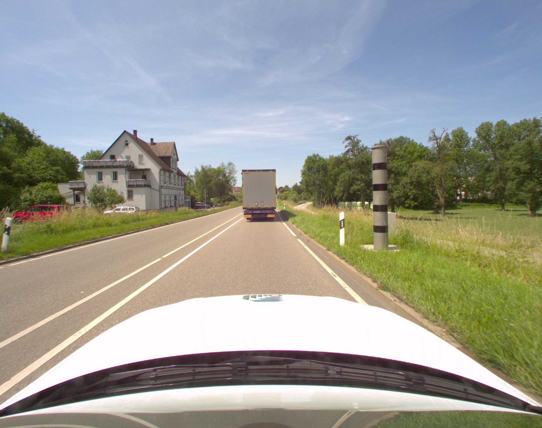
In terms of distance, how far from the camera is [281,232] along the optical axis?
12319 millimetres

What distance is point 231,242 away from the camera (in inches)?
364

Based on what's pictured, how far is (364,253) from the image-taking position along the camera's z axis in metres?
6.12

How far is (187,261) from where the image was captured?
6346 millimetres

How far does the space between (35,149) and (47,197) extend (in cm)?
5866

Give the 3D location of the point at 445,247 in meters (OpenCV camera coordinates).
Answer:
(4.21, 0.80, 6.25)

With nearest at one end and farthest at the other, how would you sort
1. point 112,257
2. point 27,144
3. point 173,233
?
point 112,257
point 173,233
point 27,144

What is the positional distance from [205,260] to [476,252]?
606 cm

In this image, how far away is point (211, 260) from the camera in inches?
258

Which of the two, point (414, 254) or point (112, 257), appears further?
point (112, 257)

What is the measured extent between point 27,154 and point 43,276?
8446 centimetres

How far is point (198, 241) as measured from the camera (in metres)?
9.46

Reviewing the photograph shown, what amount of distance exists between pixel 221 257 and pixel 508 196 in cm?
6791

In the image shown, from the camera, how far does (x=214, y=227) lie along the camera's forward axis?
15177 mm

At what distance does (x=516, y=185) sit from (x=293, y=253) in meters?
52.9

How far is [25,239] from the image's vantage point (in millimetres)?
8700

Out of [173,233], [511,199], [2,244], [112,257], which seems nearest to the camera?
[112,257]

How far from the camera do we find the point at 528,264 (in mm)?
4318

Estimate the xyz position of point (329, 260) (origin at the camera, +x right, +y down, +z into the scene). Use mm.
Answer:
(1481, 1170, 6447)

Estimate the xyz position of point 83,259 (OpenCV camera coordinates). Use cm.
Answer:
(-532, 126, 670)

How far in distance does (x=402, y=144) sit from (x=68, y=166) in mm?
102188

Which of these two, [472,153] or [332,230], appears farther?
[472,153]
